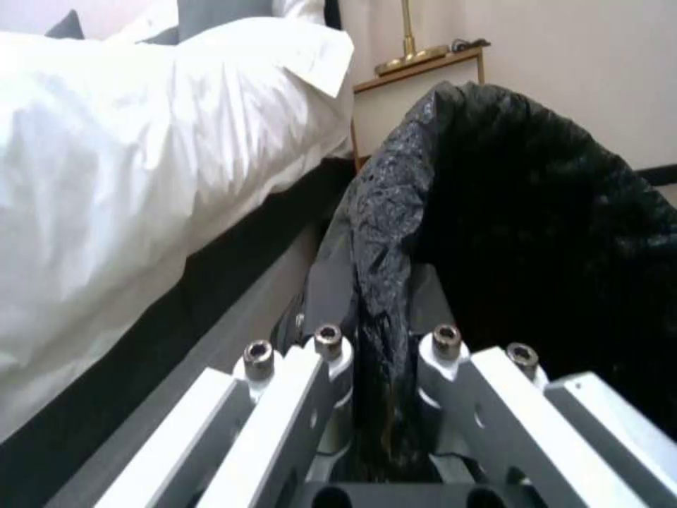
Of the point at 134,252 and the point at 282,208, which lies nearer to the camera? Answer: point at 134,252
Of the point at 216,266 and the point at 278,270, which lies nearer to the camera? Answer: point at 216,266
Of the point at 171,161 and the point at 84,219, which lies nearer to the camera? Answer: point at 84,219
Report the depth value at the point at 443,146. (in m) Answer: 0.156
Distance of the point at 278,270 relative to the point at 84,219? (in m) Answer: 0.470
